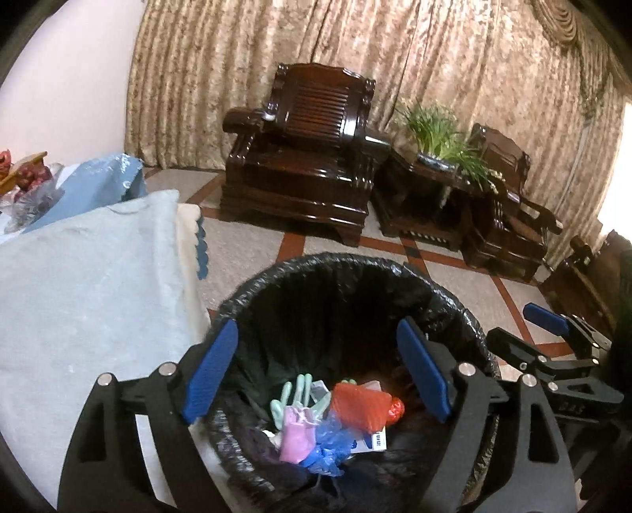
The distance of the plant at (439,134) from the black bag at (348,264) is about 1373 mm.
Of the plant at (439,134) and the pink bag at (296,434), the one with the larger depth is the plant.
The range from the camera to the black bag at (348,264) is 322 mm.
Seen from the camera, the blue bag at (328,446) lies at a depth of 282 mm.
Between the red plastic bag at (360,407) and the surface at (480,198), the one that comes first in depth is the red plastic bag at (360,407).
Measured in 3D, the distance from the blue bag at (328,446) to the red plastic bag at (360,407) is 80 mm.
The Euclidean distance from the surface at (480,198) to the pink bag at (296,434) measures 1691 mm.
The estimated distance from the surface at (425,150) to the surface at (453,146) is 216 mm.
